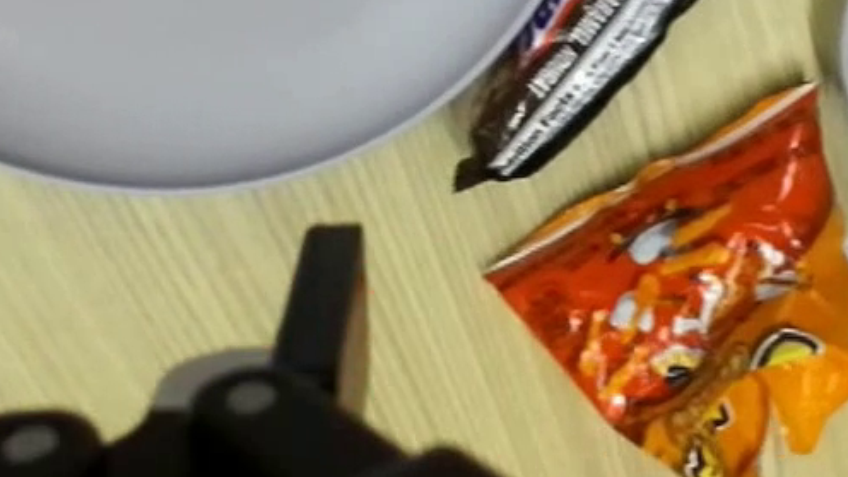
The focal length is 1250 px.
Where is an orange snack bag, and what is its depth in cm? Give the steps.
Pixel: (681, 282)
Edges: (602, 416), (841, 218)
Apparent size = √((841 − 602)² + (416 − 218)²) = 310 px
True size ≈ 9.3 cm
Depth = focal length × true size / apparent size = 1250 × 9.3 / 310 = 37.5 cm
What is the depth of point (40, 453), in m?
0.103
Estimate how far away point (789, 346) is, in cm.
34.5
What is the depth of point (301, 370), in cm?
12.1
